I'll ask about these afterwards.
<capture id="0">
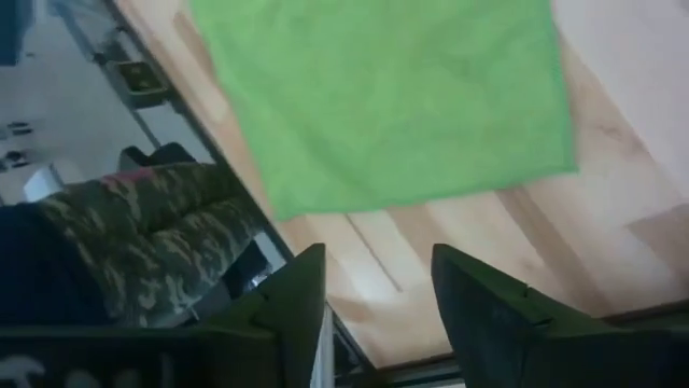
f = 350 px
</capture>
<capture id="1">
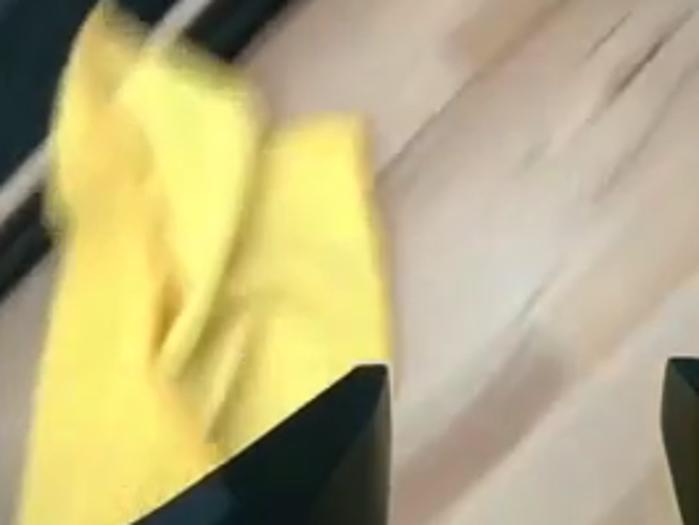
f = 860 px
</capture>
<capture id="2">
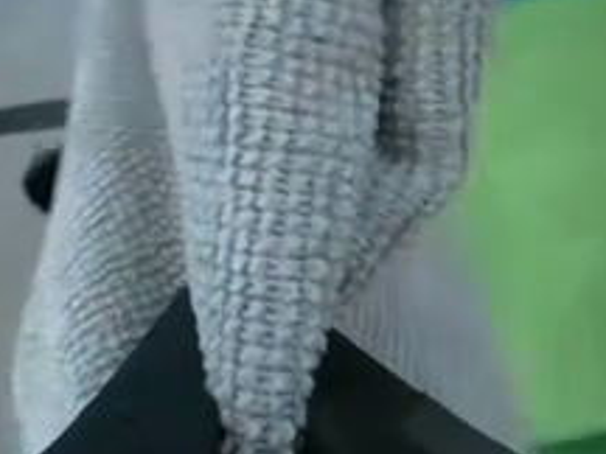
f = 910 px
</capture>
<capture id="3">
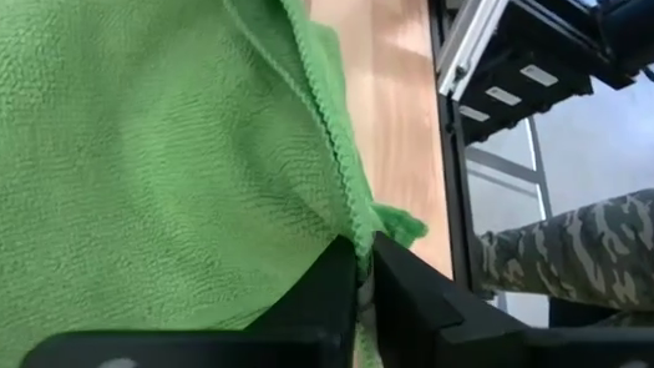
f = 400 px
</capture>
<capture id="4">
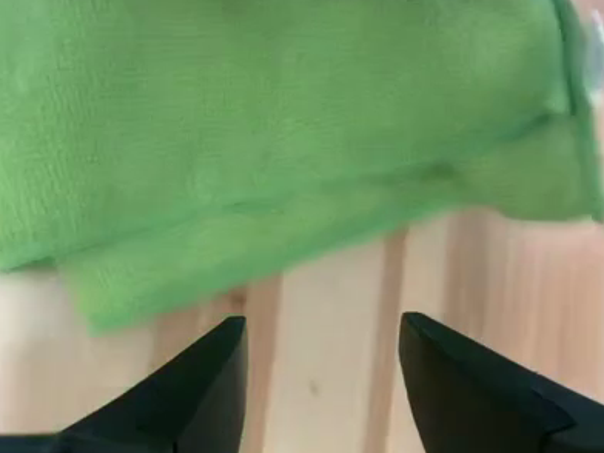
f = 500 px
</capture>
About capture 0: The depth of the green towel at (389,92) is 27.0 centimeters.
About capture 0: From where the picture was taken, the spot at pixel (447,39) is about 23.4 centimeters away.
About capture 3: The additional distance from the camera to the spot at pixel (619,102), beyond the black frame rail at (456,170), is 231.3 centimeters.
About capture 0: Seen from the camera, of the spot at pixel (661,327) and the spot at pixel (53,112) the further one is the spot at pixel (53,112).
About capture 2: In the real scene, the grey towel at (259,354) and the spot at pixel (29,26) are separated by 201.2 centimeters, point to point.
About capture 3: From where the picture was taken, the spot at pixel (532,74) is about 39.8 centimeters away.
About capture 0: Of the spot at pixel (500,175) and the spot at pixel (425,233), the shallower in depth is the spot at pixel (500,175).
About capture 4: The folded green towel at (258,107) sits 15.5 centimeters from the camera.
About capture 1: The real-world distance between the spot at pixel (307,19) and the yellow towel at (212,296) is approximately 14.1 centimeters.
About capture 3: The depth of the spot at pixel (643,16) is 38.8 centimeters.
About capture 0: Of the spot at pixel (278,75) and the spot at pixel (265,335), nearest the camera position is the spot at pixel (265,335).
